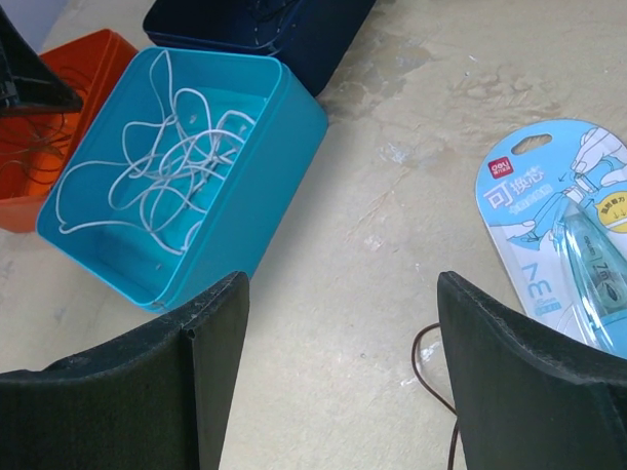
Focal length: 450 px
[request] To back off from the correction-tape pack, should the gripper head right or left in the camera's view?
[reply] Left
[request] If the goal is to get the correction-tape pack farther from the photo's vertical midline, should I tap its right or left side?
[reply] Left
